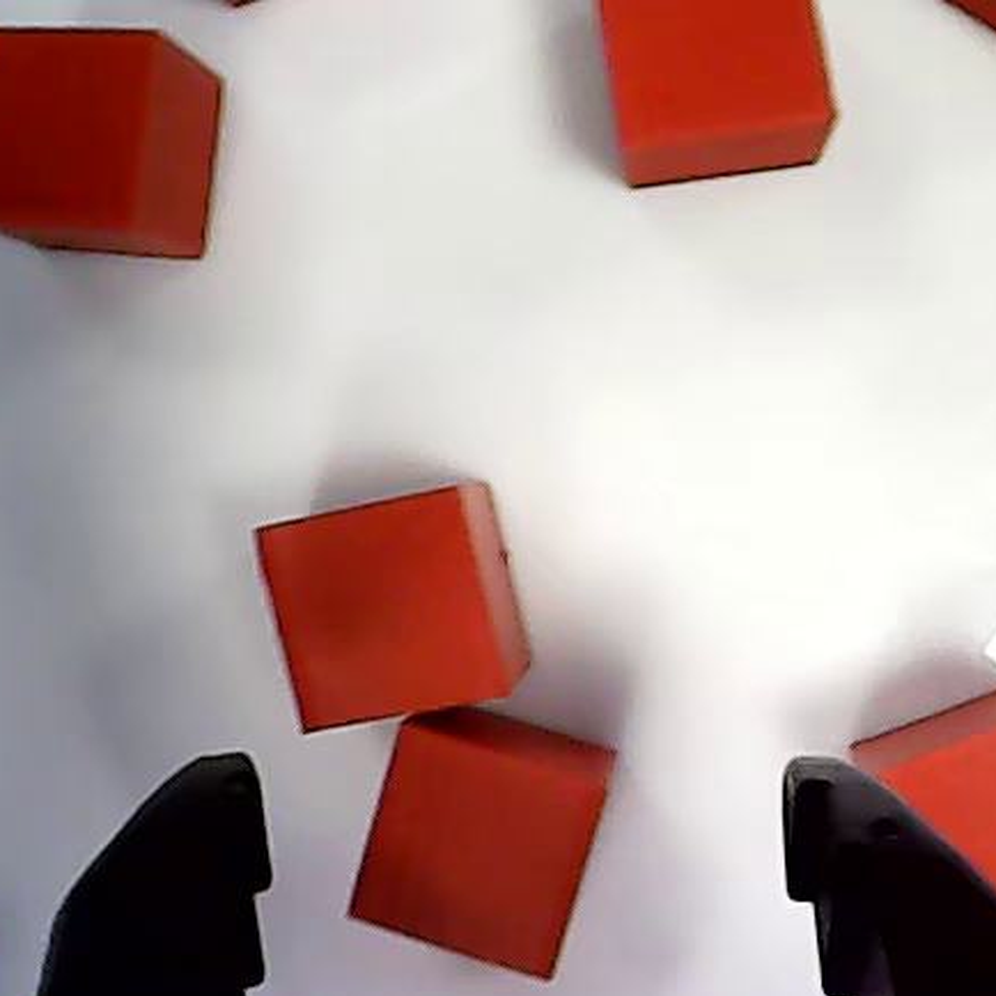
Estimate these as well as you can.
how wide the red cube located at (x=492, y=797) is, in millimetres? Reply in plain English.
22 millimetres, roughly.
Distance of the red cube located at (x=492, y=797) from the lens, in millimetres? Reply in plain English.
Depth: 127 millimetres.
